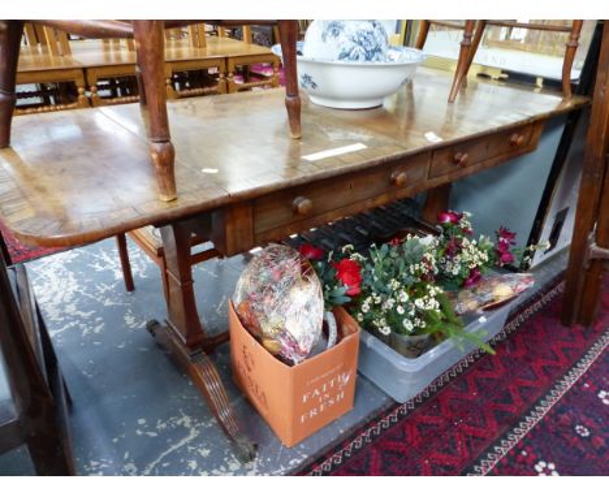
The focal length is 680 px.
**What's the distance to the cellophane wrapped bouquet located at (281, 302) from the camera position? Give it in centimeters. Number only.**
191.8

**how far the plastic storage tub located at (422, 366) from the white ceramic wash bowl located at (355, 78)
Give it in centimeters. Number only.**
88.8

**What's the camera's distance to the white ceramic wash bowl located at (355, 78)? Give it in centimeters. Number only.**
202.2

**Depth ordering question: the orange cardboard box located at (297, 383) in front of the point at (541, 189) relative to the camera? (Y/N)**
Y

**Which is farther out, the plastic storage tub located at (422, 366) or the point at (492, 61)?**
point at (492, 61)

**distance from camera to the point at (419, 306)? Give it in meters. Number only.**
2.036

